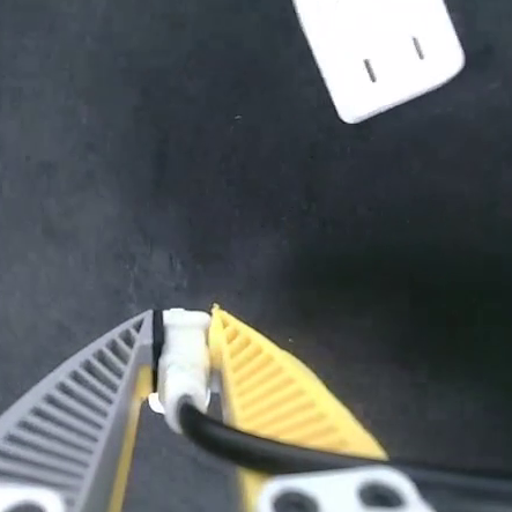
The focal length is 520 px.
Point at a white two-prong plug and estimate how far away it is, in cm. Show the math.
Position in the image: (180, 363)
Edges: (157, 367), (210, 375)
Size in pixels = √((210 - 157)² + (375 - 367)²) = 54 px
Physical size ≈ 1.2 cm
Depth = focal length · physical size / size in pixels = 520 · 1.2 / 54 = 11.6 cm
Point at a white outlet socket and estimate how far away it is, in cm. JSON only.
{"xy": [375, 39], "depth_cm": 13.0}
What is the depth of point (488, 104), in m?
0.145
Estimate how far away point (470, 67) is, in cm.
14.5
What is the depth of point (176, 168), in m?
0.163
